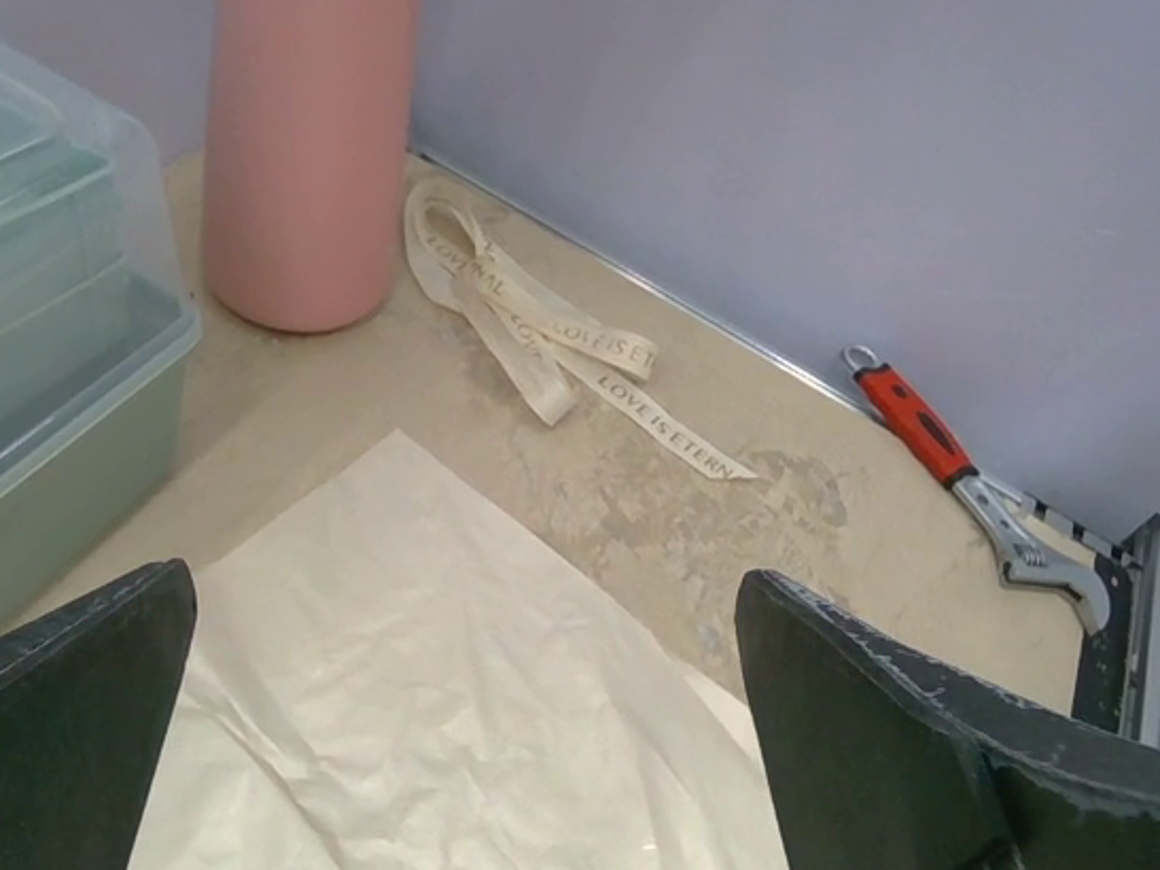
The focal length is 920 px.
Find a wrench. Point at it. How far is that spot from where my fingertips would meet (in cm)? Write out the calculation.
Where the fingertips would meet: at (463, 586), depth ≈ 14.8 cm
Wrench: at (1035, 569), depth ≈ 59.4 cm
Forward = object depth − fingertip depth = 59.4 − 14.8 = 44.6 cm
Right of the fingertips ≈ 35.3 cm
Down from the fingertips ≈ 6.4 cm
Distance = √(forward² + right² + down²) = √(44.6² + 35.3² + 6.4²) = 57.2 cm
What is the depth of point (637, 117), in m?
0.699
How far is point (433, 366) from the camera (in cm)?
60.1
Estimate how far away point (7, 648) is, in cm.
10.3
